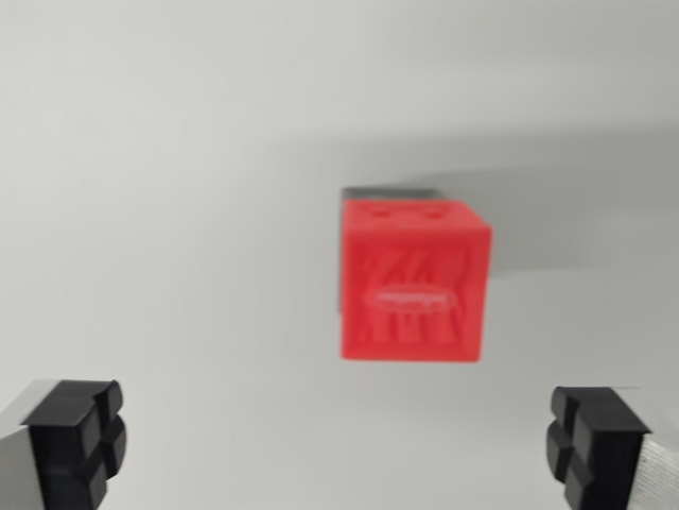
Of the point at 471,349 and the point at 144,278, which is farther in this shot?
the point at 144,278

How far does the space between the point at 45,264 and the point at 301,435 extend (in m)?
0.186

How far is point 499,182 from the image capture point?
30.0 centimetres

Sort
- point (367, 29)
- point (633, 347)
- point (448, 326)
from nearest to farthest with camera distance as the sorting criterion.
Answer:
point (448, 326)
point (367, 29)
point (633, 347)

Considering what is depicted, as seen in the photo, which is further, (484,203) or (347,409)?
(347,409)

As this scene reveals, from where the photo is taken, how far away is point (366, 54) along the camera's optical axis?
280mm

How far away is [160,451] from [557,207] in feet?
0.946

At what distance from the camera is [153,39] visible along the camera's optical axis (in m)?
0.278

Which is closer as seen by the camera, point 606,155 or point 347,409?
point 606,155

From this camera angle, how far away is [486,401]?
34.1 cm

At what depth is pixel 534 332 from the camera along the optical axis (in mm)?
327

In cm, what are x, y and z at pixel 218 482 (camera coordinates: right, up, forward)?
(-8.5, -15.0, 35.8)

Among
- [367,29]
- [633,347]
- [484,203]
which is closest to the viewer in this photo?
[367,29]

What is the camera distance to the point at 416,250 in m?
0.201

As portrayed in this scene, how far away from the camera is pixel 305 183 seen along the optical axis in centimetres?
30.0

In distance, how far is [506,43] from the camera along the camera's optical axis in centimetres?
27.9

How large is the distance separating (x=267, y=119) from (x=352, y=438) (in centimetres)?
20.5

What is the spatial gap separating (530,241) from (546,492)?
0.573 feet

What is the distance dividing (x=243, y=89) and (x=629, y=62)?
20.3 cm

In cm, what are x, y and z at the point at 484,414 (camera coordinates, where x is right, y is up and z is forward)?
(8.7, -10.1, 34.3)

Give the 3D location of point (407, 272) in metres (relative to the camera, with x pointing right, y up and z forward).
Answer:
(0.023, -0.006, 0.203)

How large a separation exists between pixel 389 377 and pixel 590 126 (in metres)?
0.185

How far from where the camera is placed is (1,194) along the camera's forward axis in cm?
30.1
